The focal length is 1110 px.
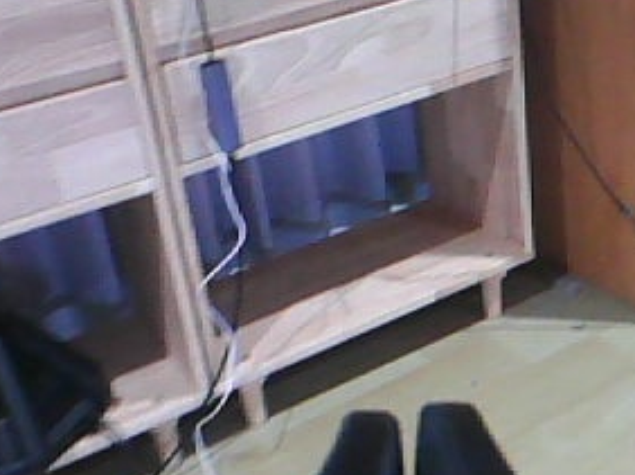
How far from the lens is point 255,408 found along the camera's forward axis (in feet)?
5.600

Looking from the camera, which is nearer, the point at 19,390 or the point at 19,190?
the point at 19,190

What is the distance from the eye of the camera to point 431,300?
1.787 metres

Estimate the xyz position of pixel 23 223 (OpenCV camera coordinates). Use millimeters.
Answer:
(-354, -17, 1391)

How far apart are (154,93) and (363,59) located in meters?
0.304

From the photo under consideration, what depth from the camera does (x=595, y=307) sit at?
1876 millimetres

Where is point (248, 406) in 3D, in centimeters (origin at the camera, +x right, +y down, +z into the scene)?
(-10.2, 25.5, 170.4)

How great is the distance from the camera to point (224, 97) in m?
1.423

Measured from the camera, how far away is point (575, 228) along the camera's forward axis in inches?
75.79

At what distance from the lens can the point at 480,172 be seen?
1.896 meters

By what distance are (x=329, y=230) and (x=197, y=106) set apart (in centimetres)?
61.7

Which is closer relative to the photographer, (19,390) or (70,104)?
(70,104)

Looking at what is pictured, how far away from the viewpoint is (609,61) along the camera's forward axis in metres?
1.691

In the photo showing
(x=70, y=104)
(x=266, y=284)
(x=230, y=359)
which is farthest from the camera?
(x=266, y=284)

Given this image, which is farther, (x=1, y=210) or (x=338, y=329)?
(x=338, y=329)

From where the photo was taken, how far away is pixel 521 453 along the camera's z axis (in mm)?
1568

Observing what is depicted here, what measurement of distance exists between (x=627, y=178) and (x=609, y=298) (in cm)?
24.8

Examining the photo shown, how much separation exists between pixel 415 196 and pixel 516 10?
534 millimetres

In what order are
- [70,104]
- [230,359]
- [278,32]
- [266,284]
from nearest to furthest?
[70,104]
[278,32]
[230,359]
[266,284]

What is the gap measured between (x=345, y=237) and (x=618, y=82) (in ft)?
1.850

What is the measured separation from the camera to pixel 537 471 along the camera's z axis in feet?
5.011

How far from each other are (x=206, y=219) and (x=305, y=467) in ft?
1.257

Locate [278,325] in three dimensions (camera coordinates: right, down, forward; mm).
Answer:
(-61, 137, 1757)
